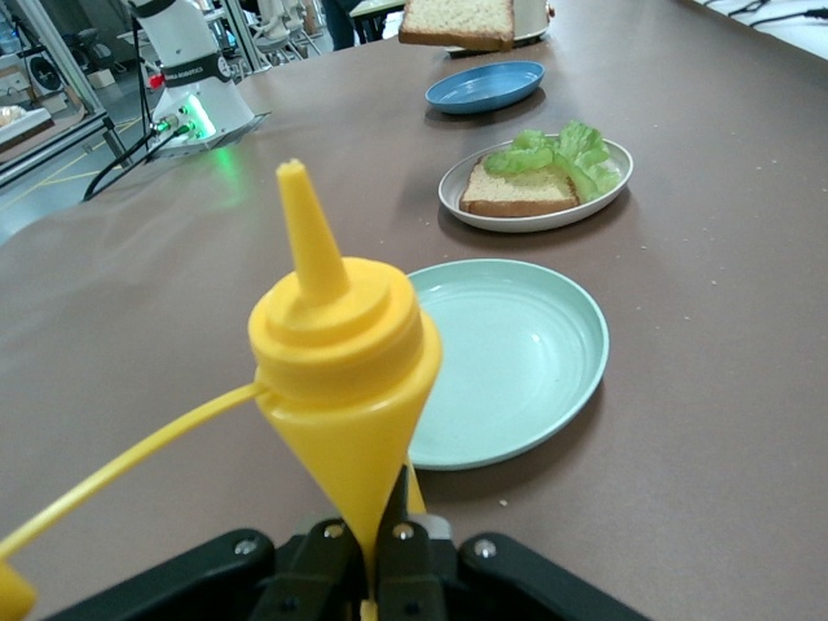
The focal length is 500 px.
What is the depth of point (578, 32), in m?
1.054
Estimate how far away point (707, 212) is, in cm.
44.3
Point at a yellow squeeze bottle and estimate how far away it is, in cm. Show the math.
Position in the image: (343, 339)
Edges: (262, 411), (418, 308)
Apparent span = √((418 − 262)² + (411 − 308)²) = 187 px
True span ≈ 3.8 cm
Depth = focal length × true span / apparent span = 500 × 3.8 / 187 = 10.2 cm
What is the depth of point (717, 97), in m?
0.633
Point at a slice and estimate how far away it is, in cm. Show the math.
Position in the image: (533, 193)
Edges: (467, 184), (578, 199)
Apparent span = √((578 − 467)² + (199 − 184)²) = 112 px
True span ≈ 11.5 cm
Depth = focal length × true span / apparent span = 500 × 11.5 / 112 = 51.3 cm
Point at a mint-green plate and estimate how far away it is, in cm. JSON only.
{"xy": [524, 335], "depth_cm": 36.1}
